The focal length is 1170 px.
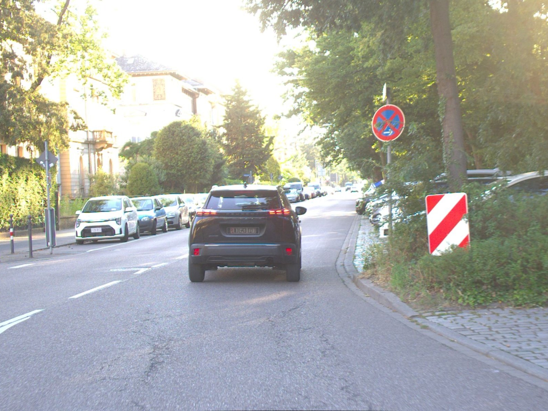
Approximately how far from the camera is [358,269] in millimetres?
21432

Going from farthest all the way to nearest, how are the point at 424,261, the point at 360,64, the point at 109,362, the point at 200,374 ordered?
1. the point at 360,64
2. the point at 424,261
3. the point at 109,362
4. the point at 200,374

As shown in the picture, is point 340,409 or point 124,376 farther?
point 124,376

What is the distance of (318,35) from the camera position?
63.6 feet

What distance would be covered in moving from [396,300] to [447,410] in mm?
6844

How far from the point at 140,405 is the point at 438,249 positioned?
8.64 m

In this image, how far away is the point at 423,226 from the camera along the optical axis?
16.6 metres

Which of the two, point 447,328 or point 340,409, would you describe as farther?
point 447,328

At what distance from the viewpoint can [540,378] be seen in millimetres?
9415

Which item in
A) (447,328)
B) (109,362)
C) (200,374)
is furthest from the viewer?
(447,328)

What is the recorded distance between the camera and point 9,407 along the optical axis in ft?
27.0

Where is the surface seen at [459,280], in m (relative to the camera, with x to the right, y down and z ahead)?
(2.26, 0.91, 14.27)

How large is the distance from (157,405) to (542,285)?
21.8ft

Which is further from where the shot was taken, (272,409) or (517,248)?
(517,248)

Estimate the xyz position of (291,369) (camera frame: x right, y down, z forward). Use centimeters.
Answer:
(15, 139, 1002)

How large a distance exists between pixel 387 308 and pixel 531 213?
219cm

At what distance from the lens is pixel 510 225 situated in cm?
1495

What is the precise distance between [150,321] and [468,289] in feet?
12.5

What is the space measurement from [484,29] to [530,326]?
2509 centimetres

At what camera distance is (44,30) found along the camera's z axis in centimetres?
4398

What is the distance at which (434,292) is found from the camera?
14472 millimetres

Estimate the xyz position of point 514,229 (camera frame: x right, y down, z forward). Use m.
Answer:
(3.06, 0.31, 14.88)

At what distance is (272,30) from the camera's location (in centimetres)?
1787
